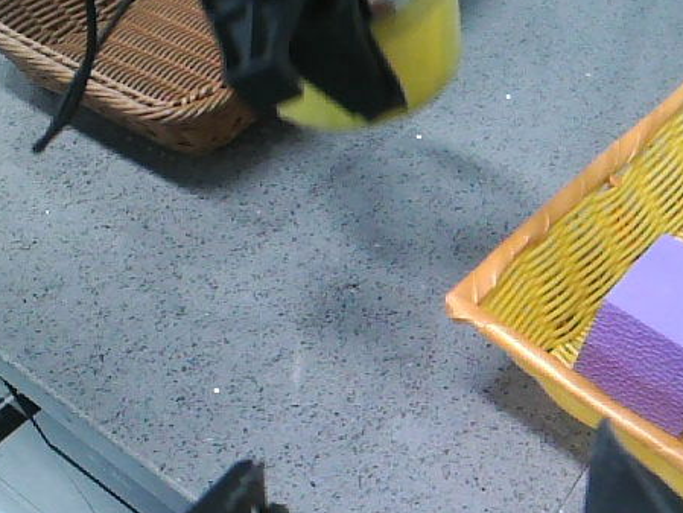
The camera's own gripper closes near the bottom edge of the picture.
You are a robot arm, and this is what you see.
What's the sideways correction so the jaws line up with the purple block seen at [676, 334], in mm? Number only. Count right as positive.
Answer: 108
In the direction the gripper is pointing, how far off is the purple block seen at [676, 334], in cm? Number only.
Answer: 20
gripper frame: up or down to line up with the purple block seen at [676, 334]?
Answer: down
